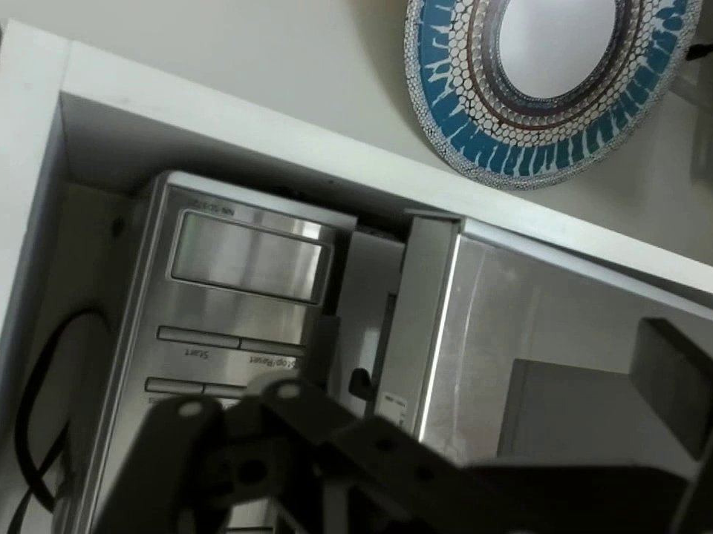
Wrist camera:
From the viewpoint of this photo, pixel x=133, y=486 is 9 cm away.
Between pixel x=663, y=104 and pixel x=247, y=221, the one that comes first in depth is pixel x=247, y=221.
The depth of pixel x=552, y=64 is 68 cm.
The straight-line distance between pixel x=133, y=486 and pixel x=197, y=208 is 15 cm.
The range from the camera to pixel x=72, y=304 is 51 cm.
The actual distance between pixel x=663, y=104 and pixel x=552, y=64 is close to 32 cm.
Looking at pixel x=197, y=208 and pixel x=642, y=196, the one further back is pixel x=642, y=196.
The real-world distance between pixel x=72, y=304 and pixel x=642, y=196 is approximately 82 cm.
